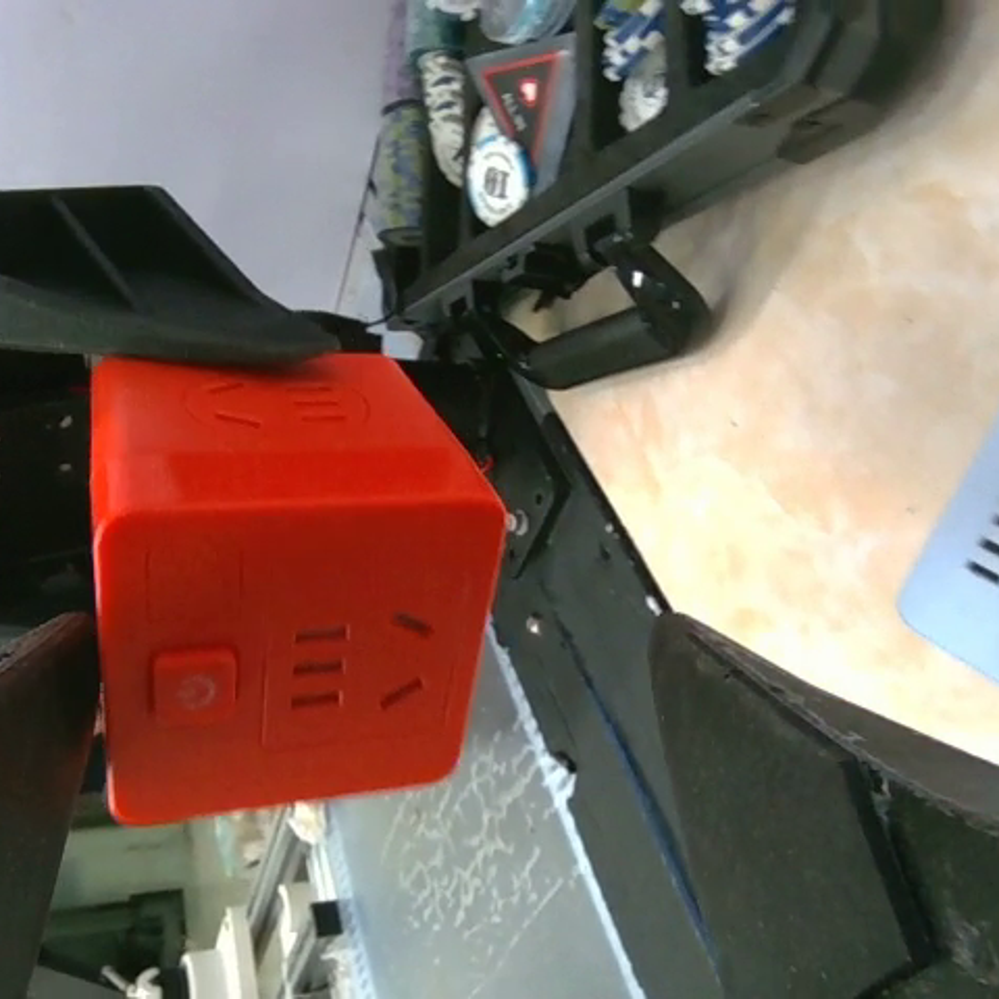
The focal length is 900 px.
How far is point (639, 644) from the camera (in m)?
0.388
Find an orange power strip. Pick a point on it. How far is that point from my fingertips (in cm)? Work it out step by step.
Where the fingertips would meet: at (378, 630), depth ≈ 14.9 cm
Orange power strip: at (300, 515), depth ≈ 12.2 cm
Ahead = object depth - fingertip depth = 12.2 - 14.9 = -2.7 cm
Right of the fingertips ≈ -1.0 cm
Down from the fingertips ≈ -1.9 cm
Total distance = √(ahead² + right² + down²) = √((-2.7)² + (-1.0)² + (-1.9)²) = 3.4 cm
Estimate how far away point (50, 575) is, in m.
0.219
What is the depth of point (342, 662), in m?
0.136
